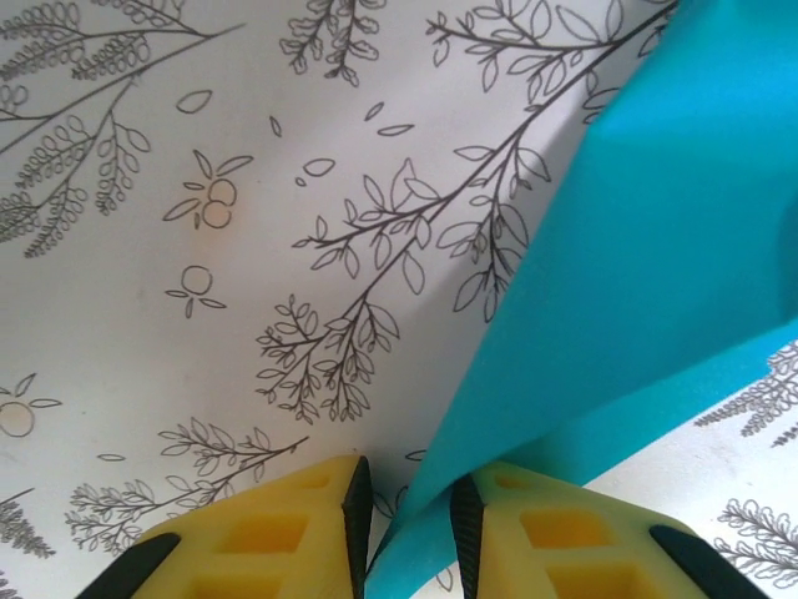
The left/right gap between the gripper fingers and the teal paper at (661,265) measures 0.035m to the right.
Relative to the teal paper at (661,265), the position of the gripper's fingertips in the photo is lower.
